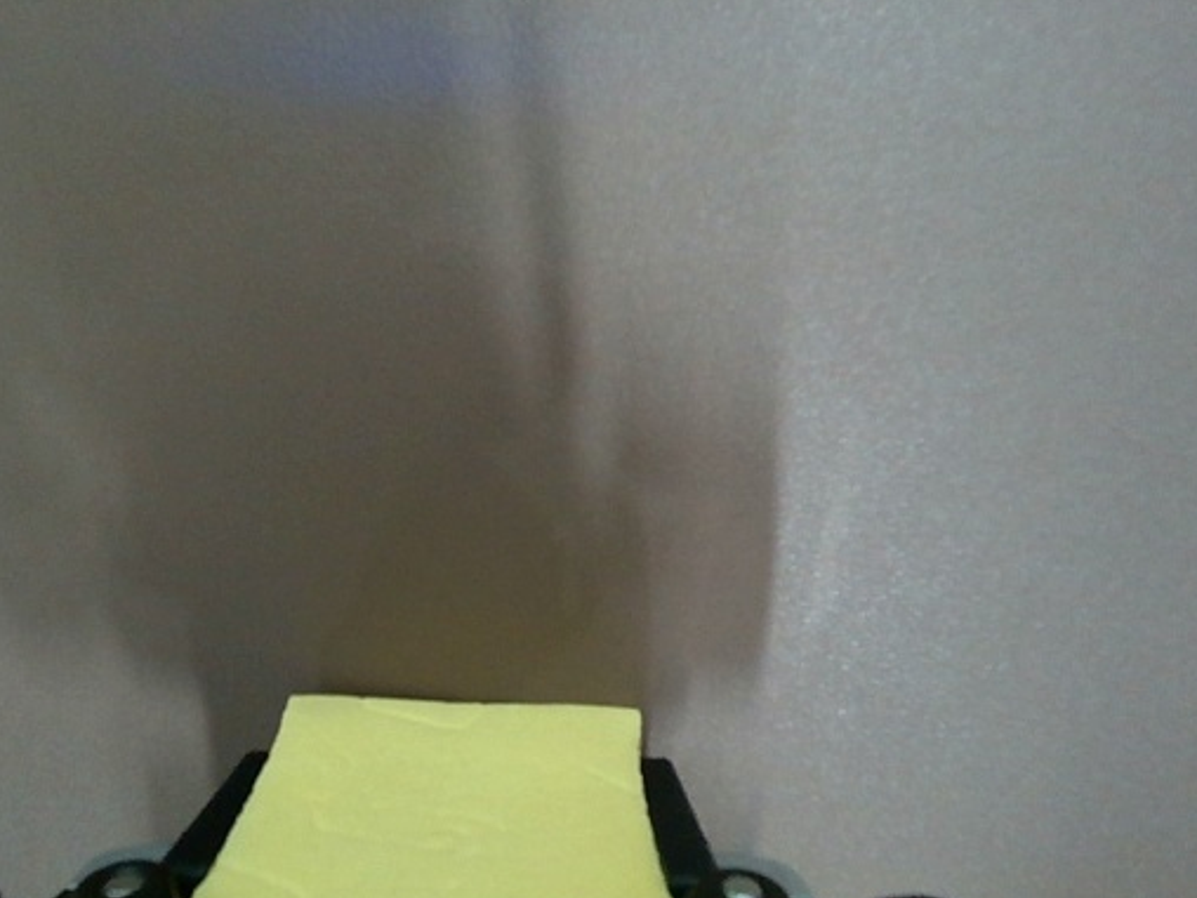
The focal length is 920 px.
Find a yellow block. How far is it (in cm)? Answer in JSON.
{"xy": [439, 868], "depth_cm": 12.0}
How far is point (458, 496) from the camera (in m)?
0.15
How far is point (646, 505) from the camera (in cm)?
14.6
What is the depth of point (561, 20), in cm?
12.6
